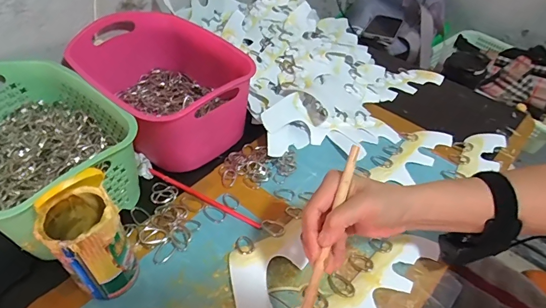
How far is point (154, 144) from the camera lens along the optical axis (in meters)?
0.509

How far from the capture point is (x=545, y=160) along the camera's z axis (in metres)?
1.176

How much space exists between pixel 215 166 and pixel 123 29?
29.5cm

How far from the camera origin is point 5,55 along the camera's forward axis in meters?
0.545

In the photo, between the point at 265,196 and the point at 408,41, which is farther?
the point at 408,41

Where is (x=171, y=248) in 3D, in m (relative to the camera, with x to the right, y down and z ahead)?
(-0.124, 0.115, 0.469)

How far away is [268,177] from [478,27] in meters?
0.864

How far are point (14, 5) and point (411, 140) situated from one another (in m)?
0.603

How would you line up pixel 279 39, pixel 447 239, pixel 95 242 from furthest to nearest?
pixel 279 39 > pixel 447 239 > pixel 95 242

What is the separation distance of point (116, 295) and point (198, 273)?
9.1 cm

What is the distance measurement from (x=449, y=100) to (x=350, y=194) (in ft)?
1.425

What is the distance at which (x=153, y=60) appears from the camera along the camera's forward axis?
67.8cm

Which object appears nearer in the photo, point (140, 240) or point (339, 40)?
point (140, 240)

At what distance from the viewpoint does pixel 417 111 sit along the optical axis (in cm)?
66.8

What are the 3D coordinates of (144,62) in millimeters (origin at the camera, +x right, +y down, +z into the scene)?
(-229, -163, 684)

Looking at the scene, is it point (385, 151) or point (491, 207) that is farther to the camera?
point (385, 151)

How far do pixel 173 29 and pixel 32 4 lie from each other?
19.7 centimetres

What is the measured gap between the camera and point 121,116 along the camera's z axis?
0.473m

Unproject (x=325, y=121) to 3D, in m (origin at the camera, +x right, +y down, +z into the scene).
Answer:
(0.085, -0.052, 0.619)

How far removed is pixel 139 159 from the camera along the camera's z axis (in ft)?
1.719

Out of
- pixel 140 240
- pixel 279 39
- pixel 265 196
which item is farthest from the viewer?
pixel 279 39

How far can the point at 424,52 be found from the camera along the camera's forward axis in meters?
0.990

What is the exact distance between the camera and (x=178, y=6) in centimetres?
71.7
